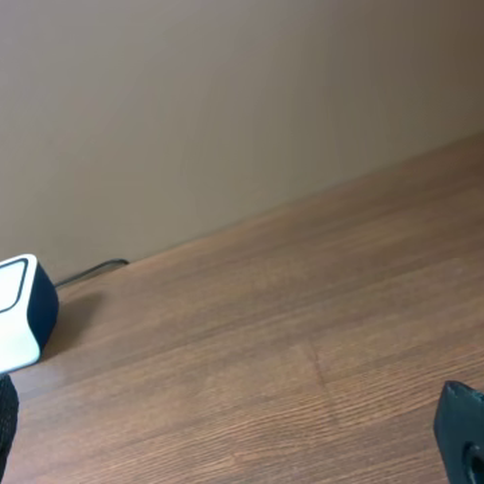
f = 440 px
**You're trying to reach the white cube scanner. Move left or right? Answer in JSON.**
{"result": "left"}

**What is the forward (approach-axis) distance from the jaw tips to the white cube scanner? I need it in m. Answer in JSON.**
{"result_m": 0.315}

